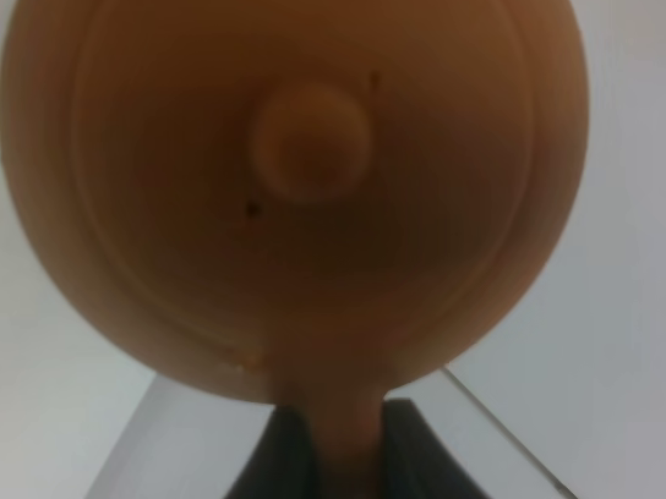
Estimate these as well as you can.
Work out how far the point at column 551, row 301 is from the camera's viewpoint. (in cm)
32.6 centimeters
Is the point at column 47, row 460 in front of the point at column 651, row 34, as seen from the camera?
No
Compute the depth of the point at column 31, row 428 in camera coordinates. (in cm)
36.7 centimeters
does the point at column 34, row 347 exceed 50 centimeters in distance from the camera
No
